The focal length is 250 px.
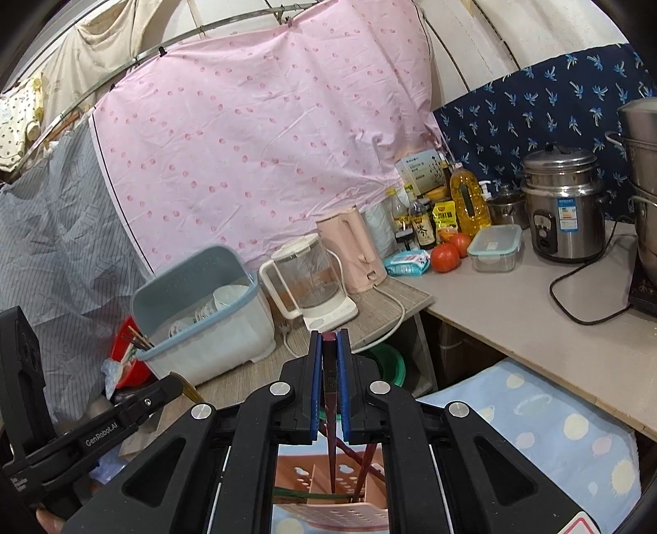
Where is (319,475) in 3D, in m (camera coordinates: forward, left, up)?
(0.233, 0.013, -0.236)

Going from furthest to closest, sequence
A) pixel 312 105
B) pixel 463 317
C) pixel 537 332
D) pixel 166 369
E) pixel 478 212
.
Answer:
pixel 312 105 > pixel 478 212 > pixel 166 369 > pixel 463 317 > pixel 537 332

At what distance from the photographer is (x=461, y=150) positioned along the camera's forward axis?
0.892 m

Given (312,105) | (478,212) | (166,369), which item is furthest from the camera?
(312,105)

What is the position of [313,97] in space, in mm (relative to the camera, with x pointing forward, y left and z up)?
(762, 62, 652)

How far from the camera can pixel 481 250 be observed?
56.8 centimetres

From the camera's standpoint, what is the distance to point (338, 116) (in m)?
0.809

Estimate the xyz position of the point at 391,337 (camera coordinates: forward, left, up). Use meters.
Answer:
(0.835, -0.208, -0.206)

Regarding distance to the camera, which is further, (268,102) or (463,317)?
(268,102)

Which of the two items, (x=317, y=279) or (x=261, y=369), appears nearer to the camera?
(x=261, y=369)

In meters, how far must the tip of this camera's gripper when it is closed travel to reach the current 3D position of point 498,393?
0.375

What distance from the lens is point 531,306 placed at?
0.401 m

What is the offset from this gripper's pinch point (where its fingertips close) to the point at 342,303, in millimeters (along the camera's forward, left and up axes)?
(549, -31, -35)

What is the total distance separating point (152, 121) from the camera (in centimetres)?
58.1

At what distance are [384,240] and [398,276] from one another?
213 millimetres

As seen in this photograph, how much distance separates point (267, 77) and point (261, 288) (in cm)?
74.9

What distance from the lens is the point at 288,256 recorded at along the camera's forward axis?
616 mm

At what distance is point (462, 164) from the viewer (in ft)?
3.053

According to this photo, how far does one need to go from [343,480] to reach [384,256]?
775 millimetres

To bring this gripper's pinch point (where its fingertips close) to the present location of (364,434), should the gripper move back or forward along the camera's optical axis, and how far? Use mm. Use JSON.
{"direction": "back", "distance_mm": 69}

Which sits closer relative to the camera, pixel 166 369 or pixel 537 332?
pixel 537 332

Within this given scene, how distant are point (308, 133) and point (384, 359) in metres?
0.809

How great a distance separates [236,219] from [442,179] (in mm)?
830

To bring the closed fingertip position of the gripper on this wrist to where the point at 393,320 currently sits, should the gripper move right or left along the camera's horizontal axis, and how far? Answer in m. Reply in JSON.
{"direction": "right", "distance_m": 0.142}

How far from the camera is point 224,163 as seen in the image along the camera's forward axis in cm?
71.1

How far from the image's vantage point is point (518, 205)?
0.641m

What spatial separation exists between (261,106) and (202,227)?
0.459 m
